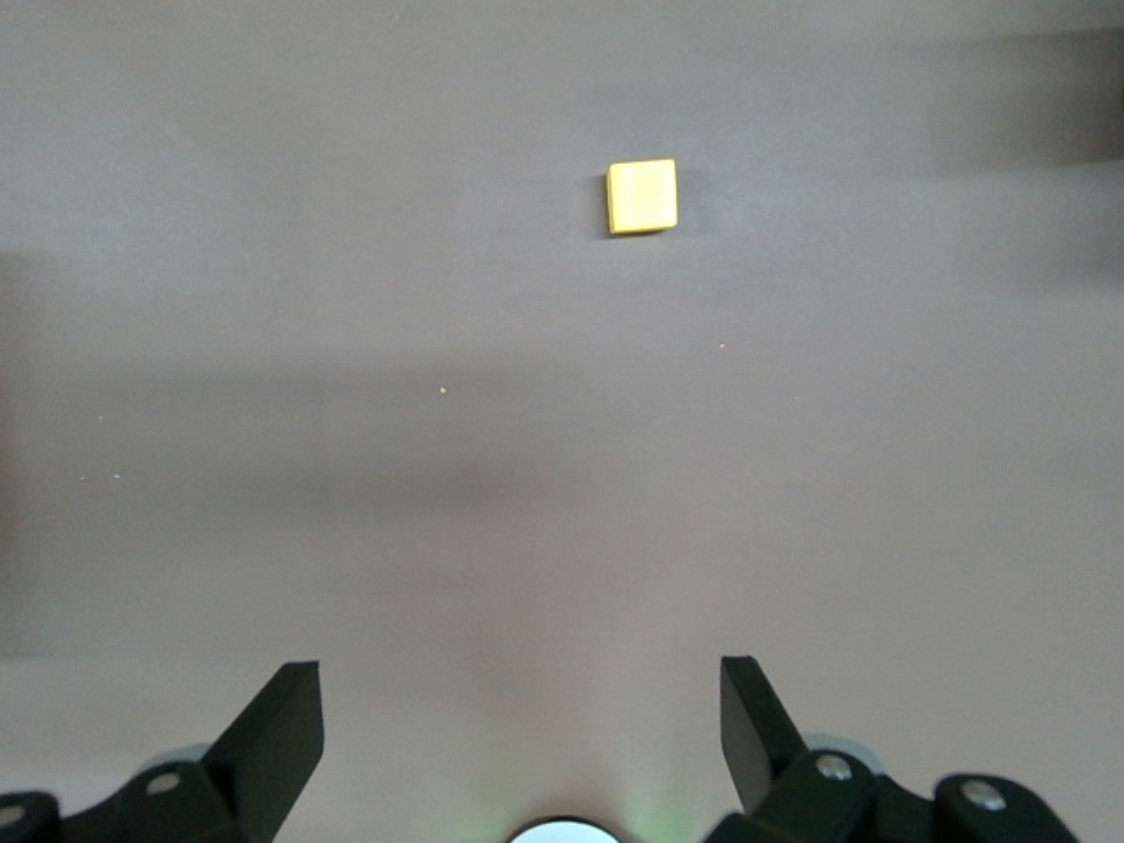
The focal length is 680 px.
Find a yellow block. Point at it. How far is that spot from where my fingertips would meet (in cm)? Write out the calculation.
Where the fingertips would meet: at (521, 671), depth: about 16.4 cm
Yellow block: at (638, 185), depth: about 53.4 cm
Forward = object depth - fingertip depth = 53.4 - 16.4 = 37.0 cm
Right of the fingertips: about 6.7 cm
Down from the fingertips: about -24.8 cm
Total distance = sqrt(forward^2 + right^2 + down^2) = sqrt(37.0^2 + 6.7^2 + (-24.8)^2) = 45.0 cm
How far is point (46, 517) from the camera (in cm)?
63.4
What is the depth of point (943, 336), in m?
0.582
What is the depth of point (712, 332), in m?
0.586
